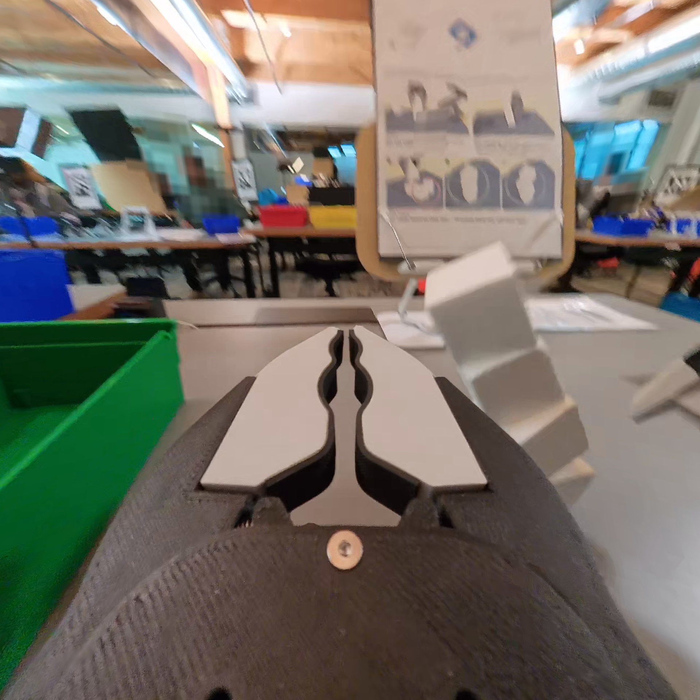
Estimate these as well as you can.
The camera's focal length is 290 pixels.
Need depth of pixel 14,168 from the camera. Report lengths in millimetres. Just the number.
1322
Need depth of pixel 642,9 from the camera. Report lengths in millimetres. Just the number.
3767
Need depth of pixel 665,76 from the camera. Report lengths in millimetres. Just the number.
4600
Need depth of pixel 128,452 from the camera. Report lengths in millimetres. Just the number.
247
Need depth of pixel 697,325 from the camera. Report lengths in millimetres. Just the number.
619
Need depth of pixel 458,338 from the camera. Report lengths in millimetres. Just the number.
160
